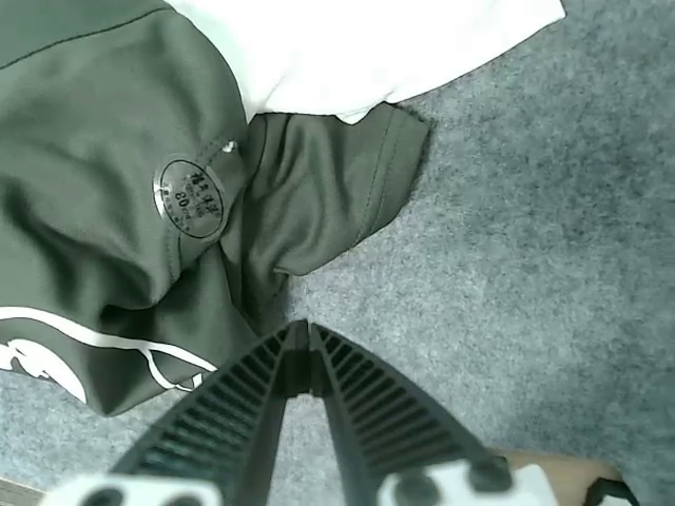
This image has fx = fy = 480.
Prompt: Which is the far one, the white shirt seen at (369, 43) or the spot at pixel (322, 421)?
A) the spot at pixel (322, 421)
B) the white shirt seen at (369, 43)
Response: A

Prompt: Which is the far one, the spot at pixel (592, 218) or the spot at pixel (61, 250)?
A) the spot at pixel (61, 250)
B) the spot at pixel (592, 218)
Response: B

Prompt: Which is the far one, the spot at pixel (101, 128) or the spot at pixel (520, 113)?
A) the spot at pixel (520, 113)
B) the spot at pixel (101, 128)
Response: A

